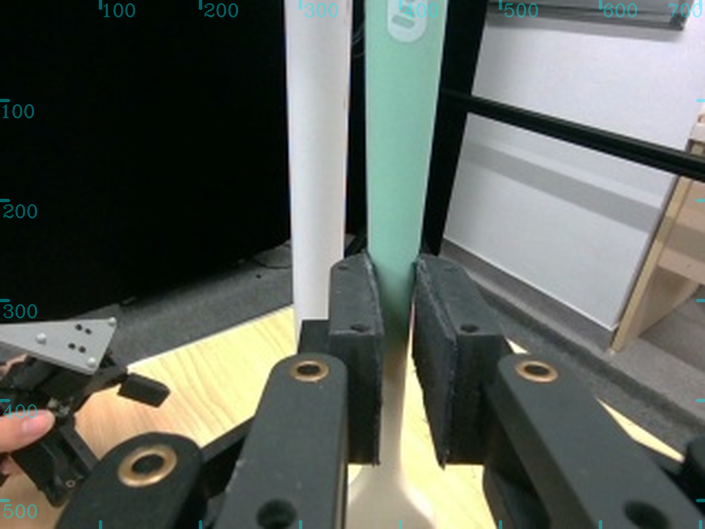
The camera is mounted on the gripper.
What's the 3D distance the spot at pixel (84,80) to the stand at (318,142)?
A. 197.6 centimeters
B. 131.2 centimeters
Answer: B. 131.2 centimeters
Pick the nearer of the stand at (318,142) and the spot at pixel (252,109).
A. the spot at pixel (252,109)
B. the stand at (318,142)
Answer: B. the stand at (318,142)
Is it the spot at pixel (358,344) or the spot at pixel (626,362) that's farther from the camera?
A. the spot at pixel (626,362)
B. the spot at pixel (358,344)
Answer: A. the spot at pixel (626,362)
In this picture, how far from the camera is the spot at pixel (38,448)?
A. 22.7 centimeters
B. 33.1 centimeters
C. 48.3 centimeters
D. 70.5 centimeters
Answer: B. 33.1 centimeters
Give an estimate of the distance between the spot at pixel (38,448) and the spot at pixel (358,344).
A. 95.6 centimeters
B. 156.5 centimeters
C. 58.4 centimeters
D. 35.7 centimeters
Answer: D. 35.7 centimeters
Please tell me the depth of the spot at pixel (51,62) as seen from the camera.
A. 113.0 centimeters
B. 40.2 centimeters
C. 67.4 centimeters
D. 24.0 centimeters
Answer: A. 113.0 centimeters
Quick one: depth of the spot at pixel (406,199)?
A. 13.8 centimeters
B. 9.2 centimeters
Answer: B. 9.2 centimeters
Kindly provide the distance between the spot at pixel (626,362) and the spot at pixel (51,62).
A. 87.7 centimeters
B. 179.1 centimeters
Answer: B. 179.1 centimeters
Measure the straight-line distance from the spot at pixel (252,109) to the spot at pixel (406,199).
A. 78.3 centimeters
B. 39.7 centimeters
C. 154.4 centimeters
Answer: C. 154.4 centimeters
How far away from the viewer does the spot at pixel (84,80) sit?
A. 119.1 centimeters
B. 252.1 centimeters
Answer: A. 119.1 centimeters
